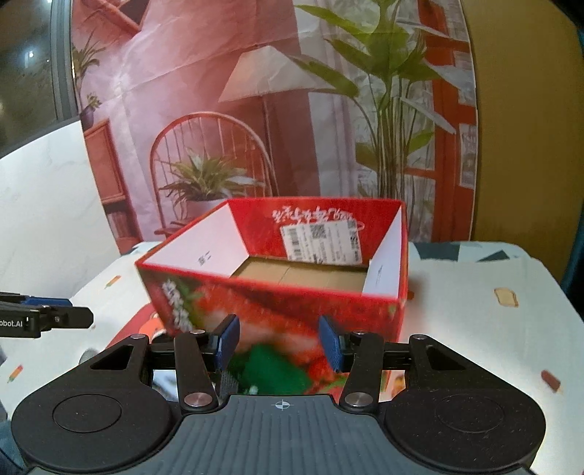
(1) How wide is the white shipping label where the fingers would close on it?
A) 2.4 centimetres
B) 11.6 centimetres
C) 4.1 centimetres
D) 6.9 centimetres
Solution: D
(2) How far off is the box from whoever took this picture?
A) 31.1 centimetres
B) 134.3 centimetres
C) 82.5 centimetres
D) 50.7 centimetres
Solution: D
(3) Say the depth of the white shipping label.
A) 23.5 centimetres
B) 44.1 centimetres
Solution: B
